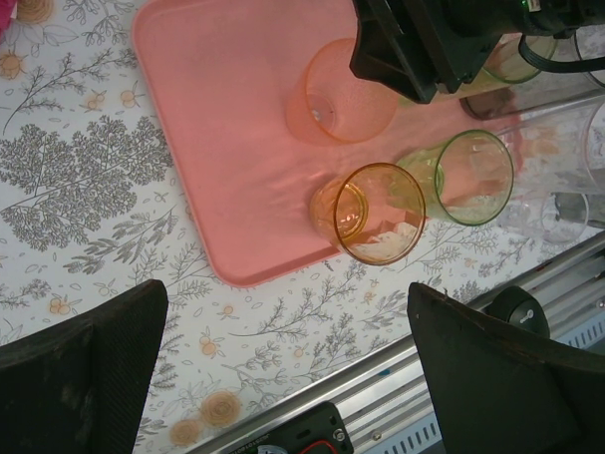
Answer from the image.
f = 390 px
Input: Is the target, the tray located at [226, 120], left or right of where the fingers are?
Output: left
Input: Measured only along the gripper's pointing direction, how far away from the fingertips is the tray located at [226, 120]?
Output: 239 mm
